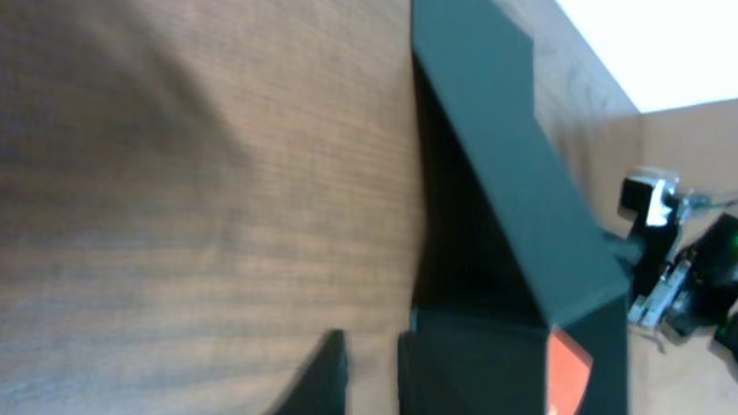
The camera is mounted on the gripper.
Which is the more distant of point (225, 337) and point (121, 357)? Answer: Point (225, 337)
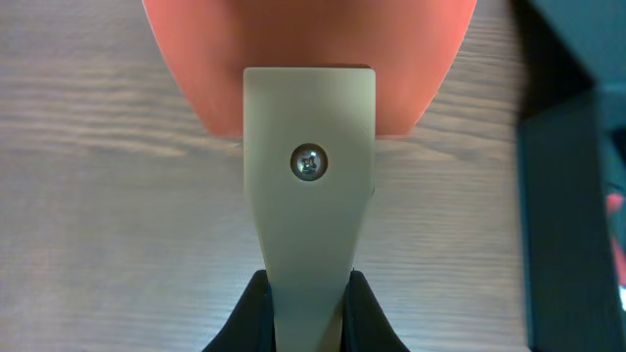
Which is the more distant of point (123, 233) and point (487, 29)? Answer: Point (487, 29)
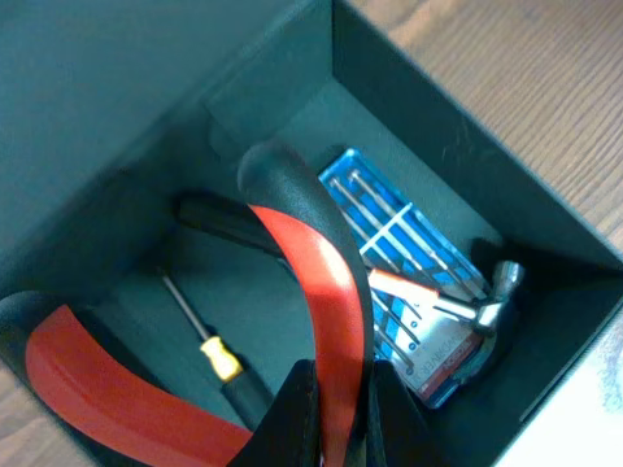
Which is the more distant of point (226, 287) and point (321, 362)? Answer: Point (226, 287)
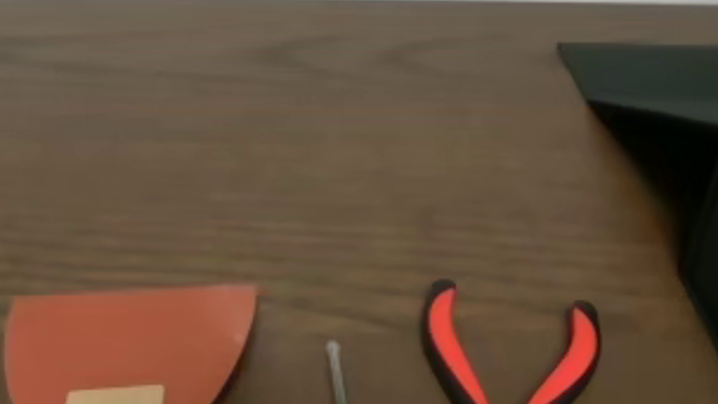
Which is the more distant of point (157, 60) and point (584, 327)? Answer: Point (157, 60)
